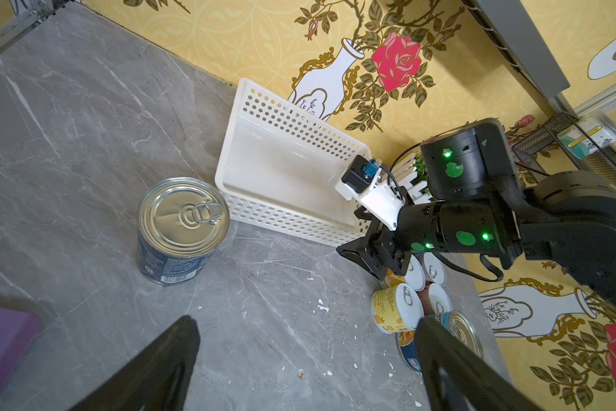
From the lens, the blue can at (x=183, y=210) is about 0.238 m away.
From the fingertips, the distance to the yellow-orange label at (x=388, y=320) comes to 0.398 m.
The side of the gripper that the blue can at (x=183, y=210) is on is the left.
